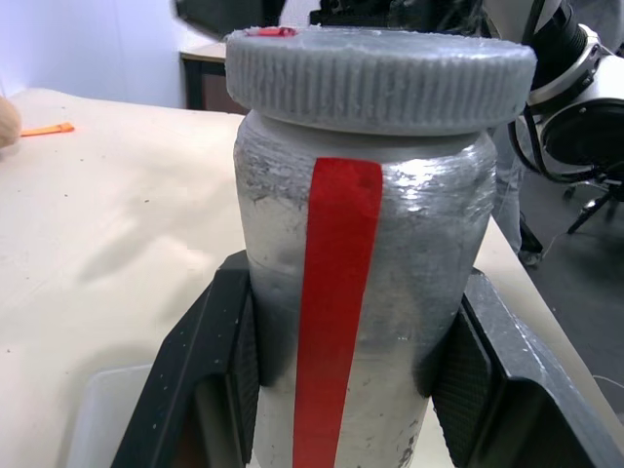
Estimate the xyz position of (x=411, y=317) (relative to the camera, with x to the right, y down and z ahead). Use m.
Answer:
(0.016, 0.013, 0.063)

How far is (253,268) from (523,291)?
34.2 cm

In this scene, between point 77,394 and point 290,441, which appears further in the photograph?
point 77,394

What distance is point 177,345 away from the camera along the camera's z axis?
0.062 m

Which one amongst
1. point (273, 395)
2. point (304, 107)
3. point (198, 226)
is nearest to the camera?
point (304, 107)

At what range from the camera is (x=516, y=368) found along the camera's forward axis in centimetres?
5.8

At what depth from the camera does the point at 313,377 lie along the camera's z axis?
0.069 m

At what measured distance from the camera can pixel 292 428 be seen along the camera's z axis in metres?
0.078

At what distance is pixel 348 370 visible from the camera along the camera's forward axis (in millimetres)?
67

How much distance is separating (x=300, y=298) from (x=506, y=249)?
394 mm

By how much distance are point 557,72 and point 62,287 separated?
398 millimetres

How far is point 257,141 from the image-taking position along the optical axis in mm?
60

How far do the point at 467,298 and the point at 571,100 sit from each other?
0.290 metres

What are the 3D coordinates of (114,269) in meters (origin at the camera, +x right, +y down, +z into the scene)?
(-0.160, 0.027, 0.310)

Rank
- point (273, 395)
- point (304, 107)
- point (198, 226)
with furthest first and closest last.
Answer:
point (198, 226), point (273, 395), point (304, 107)

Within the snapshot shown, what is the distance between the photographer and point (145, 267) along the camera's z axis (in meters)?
0.315

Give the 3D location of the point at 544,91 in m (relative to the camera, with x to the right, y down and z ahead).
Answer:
(0.172, -0.107, 0.281)

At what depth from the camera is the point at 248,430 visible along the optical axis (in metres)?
0.069

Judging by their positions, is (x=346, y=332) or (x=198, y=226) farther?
(x=198, y=226)

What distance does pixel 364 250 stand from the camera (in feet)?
0.187

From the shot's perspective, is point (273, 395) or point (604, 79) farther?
point (604, 79)

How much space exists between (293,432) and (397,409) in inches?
0.84

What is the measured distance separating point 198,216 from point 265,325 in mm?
330
